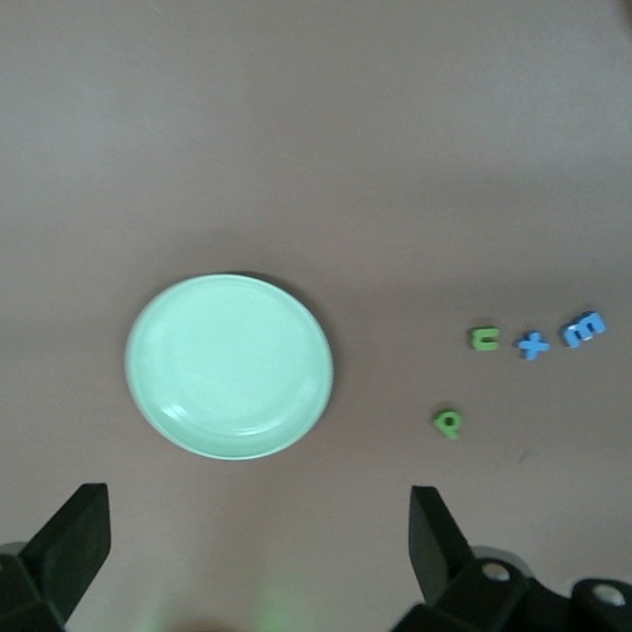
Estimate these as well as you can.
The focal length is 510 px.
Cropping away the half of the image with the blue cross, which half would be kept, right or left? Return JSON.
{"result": "left"}
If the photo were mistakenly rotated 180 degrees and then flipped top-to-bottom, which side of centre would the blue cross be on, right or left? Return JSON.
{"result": "left"}
